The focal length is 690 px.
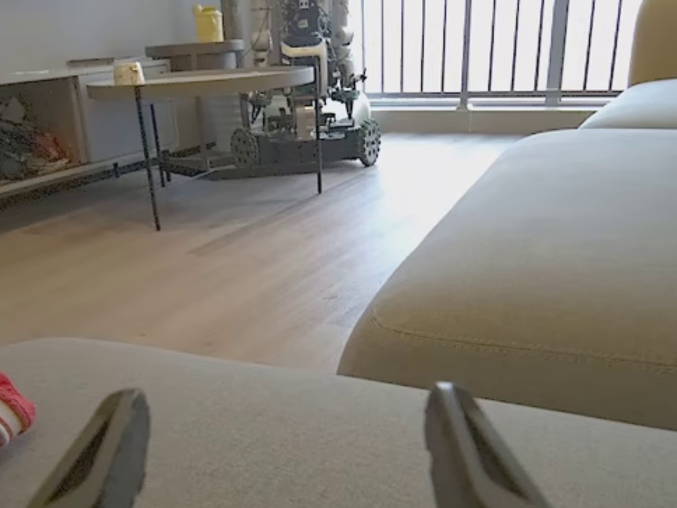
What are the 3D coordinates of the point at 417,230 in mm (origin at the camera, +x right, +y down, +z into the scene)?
(241, -68, 2205)

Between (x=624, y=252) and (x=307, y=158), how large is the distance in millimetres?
2463

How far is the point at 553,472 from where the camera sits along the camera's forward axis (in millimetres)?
345

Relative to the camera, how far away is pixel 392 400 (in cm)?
42.9

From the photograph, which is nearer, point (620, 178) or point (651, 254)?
point (651, 254)

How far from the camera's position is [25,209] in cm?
271.0

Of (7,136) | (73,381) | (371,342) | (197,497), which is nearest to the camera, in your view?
(197,497)

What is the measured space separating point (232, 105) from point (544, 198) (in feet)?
9.003

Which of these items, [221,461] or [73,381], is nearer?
[221,461]

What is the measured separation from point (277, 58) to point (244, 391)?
2871mm

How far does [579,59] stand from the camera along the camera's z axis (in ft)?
12.667

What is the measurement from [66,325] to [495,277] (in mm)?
1165

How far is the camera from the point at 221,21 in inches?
130.93

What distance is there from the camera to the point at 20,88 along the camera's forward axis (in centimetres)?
270.6

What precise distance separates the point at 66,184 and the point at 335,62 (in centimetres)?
129.7

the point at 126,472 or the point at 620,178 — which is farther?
the point at 620,178

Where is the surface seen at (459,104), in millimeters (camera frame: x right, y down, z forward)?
(672, -829, 4128)

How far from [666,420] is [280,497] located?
1.237 ft

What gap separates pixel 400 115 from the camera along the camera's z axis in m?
4.213

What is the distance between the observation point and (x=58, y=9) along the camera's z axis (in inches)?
115.52

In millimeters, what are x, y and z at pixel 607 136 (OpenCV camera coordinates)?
(521, -223, 1438)

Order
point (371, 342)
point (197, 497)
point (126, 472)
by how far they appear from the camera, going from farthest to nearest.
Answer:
point (371, 342) > point (197, 497) > point (126, 472)

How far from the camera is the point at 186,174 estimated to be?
3.205 m
